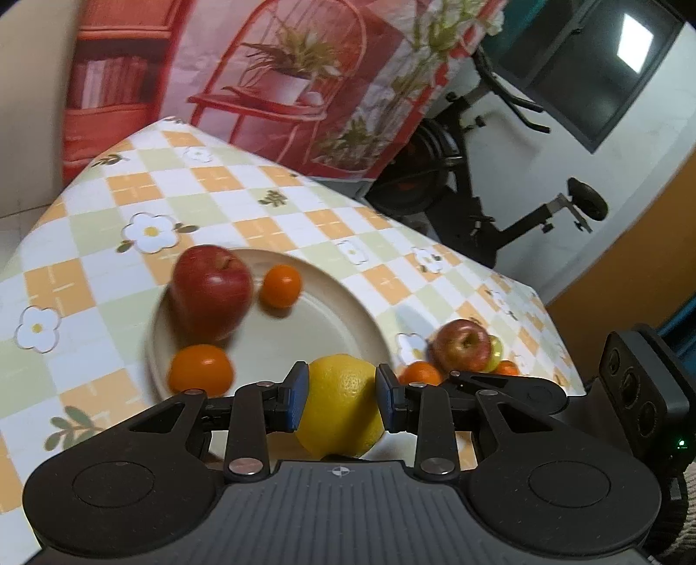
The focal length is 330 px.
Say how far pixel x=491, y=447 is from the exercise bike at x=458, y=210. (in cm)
It's about 141.2 cm.

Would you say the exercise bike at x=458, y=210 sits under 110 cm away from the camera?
Nope

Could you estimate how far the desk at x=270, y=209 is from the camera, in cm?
Its depth is about 38.2 cm.

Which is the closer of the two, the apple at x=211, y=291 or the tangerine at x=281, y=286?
That would be the apple.

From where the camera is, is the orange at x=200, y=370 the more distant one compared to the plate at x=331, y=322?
Nope

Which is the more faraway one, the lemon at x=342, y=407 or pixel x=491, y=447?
The lemon at x=342, y=407 sits farther back.

